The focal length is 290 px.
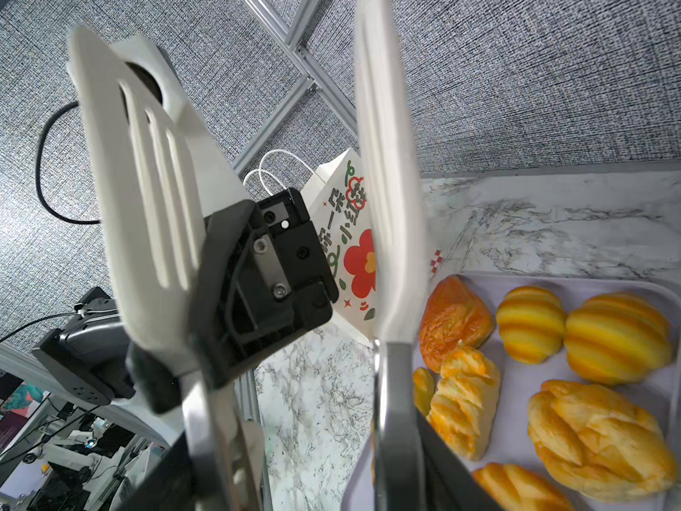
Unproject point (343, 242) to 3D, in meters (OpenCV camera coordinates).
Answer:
(0.001, -0.019, 0.453)

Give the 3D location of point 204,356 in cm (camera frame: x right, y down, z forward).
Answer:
(-3.1, 2.1, 6.3)

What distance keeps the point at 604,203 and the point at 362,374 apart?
0.423m

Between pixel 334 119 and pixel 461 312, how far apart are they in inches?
25.60

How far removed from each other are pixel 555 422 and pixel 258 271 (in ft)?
0.972

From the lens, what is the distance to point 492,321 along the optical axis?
408 mm

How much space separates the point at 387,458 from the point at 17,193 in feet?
3.088

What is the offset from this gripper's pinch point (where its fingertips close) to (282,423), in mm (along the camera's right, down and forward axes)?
(-114, 282, 505)

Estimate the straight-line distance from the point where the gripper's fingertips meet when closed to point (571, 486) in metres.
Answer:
0.273

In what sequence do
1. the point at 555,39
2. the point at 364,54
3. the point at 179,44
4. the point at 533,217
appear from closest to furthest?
the point at 364,54, the point at 555,39, the point at 533,217, the point at 179,44

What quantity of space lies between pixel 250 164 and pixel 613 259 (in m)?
0.738

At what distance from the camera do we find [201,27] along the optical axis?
667 millimetres

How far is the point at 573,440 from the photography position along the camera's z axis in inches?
10.31

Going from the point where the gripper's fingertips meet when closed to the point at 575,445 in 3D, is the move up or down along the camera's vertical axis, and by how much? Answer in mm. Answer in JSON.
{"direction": "down", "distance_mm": 97}

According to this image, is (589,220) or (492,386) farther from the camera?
(589,220)

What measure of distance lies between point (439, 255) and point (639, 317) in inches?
11.70

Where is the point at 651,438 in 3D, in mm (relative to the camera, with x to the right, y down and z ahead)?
(226, 125, 241)

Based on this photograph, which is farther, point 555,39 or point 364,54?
point 555,39

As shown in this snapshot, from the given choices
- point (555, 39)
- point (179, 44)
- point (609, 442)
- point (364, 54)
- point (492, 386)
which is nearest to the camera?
point (364, 54)

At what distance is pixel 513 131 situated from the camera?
1.793 ft

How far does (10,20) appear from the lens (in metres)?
0.523

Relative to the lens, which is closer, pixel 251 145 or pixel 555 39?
pixel 555 39

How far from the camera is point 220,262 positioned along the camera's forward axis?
0.279 feet

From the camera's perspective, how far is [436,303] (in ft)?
1.450

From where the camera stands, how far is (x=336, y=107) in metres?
0.818

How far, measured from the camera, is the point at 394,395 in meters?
0.065

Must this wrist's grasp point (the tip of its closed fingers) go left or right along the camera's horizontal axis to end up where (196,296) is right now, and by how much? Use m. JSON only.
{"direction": "left", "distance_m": 0.027}
